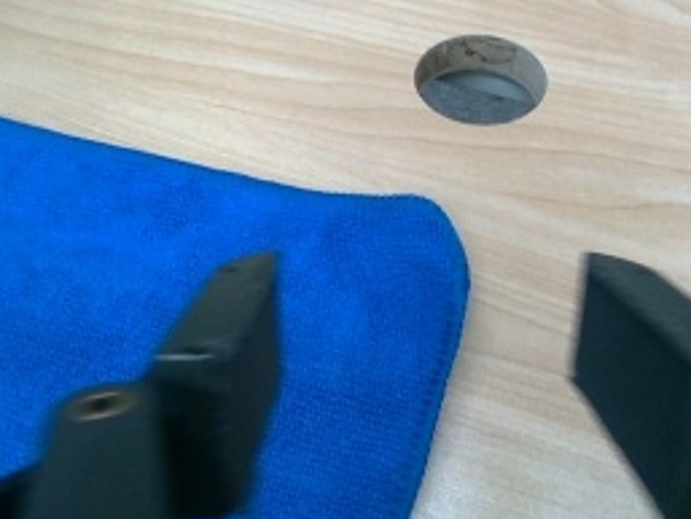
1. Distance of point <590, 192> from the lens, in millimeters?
187
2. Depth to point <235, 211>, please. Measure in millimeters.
193
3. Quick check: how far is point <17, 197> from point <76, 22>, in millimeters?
95
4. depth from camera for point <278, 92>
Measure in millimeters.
223
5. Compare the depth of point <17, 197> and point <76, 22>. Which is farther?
point <76, 22>
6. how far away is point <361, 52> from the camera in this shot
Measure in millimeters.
231
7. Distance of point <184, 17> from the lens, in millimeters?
251
